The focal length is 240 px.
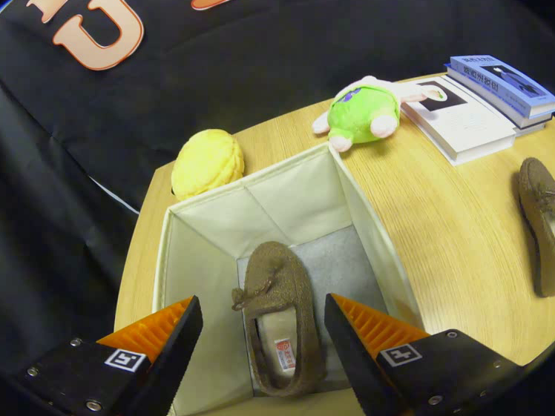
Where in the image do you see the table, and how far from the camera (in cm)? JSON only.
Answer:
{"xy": [448, 235], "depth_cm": 26.4}

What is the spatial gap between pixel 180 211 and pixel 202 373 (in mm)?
197

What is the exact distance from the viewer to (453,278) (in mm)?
229

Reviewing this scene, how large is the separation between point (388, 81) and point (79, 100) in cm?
97.7

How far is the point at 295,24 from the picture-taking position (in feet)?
1.408

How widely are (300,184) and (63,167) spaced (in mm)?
917

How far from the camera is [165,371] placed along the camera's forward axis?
69mm

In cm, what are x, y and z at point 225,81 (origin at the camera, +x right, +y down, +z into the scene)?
(-13.6, -39.1, 56.1)

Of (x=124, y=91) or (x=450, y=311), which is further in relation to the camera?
(x=124, y=91)

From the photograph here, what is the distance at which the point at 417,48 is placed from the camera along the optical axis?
45.4 centimetres

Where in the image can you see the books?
(478, 109)

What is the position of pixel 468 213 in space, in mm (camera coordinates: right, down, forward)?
(270, 11, 265)

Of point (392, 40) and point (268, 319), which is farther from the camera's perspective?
point (392, 40)

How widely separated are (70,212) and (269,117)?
2.649 feet

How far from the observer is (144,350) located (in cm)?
7.6

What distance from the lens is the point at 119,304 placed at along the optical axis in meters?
0.407

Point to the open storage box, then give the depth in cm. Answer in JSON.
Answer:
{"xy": [196, 250], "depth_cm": 25.8}

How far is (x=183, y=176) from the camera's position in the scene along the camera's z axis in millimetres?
423

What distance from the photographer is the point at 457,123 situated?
31.9 centimetres

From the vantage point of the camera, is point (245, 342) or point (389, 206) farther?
point (389, 206)
